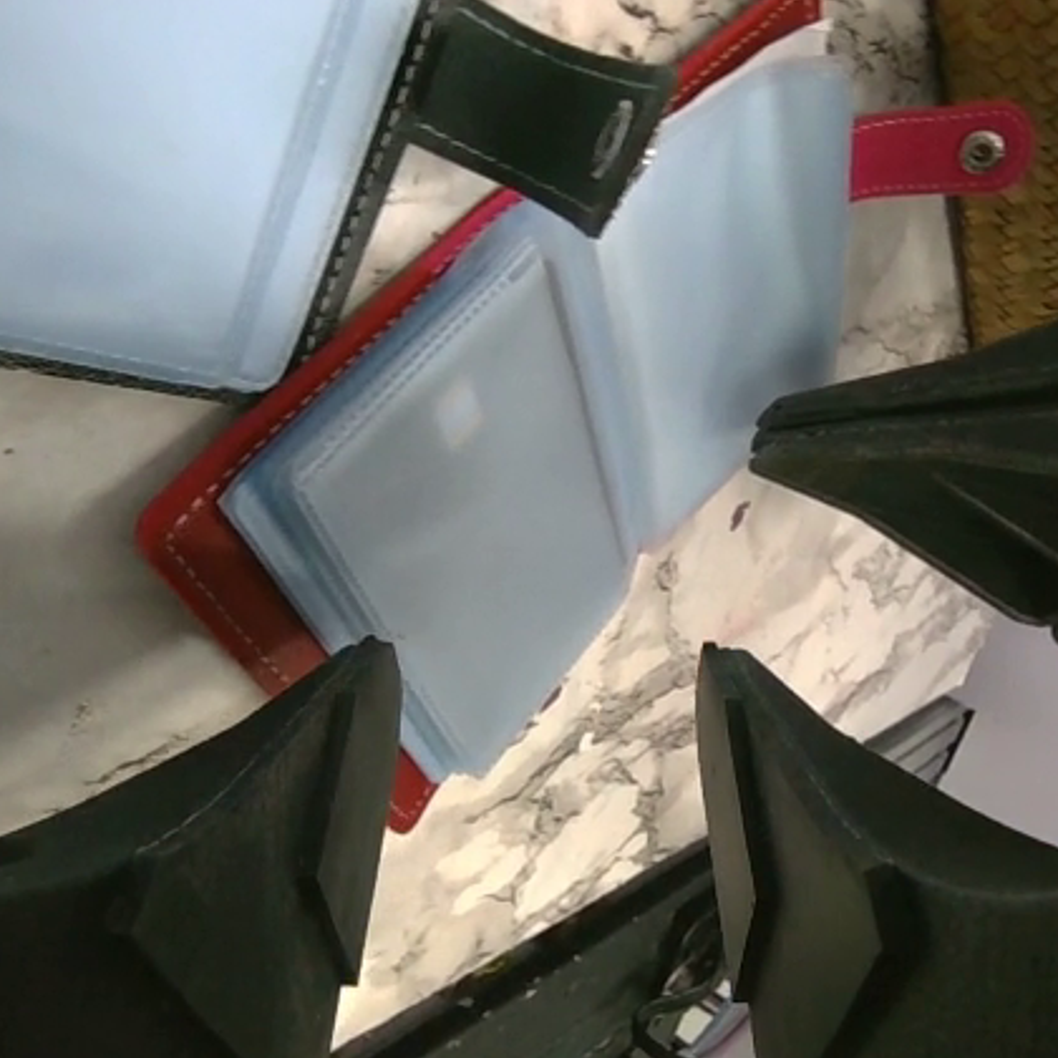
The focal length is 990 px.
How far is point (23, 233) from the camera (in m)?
0.099
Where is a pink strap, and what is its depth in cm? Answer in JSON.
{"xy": [961, 149], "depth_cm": 22.2}
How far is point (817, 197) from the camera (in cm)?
19.6
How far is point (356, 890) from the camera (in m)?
0.125
